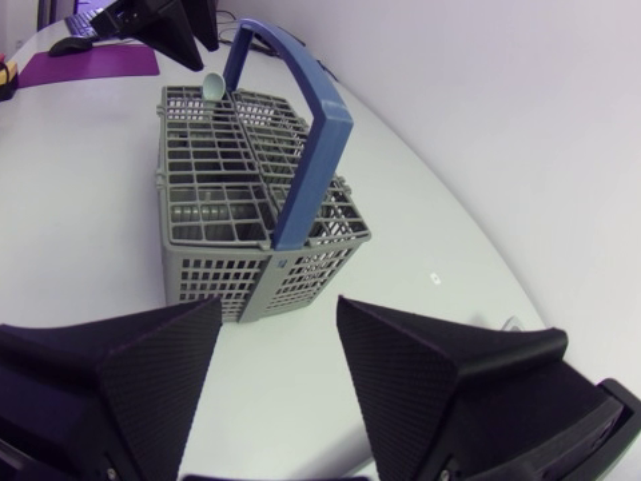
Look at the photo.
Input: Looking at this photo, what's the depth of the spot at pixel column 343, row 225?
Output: About 22.5 cm from the camera.
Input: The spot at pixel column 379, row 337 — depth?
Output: The depth is 8.4 cm.
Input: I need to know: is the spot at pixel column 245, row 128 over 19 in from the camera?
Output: no
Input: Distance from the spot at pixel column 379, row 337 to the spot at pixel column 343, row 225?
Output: I'd say 14.6 cm.
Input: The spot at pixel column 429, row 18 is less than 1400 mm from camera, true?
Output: yes
